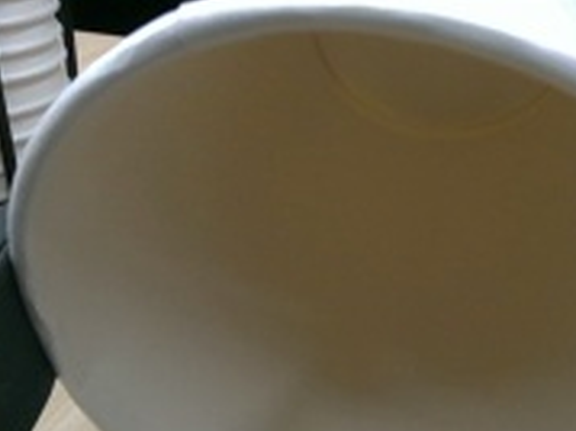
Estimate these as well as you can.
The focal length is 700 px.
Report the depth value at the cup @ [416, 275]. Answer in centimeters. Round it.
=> Close to 11 cm.
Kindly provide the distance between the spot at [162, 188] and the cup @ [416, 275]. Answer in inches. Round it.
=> roughly 2 in
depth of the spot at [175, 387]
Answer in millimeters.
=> Roughly 92 mm.
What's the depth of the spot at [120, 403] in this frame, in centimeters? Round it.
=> Roughly 9 cm from the viewpoint.
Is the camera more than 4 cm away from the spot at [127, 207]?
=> yes
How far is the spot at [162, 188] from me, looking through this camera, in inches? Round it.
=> Looks like 3 in.
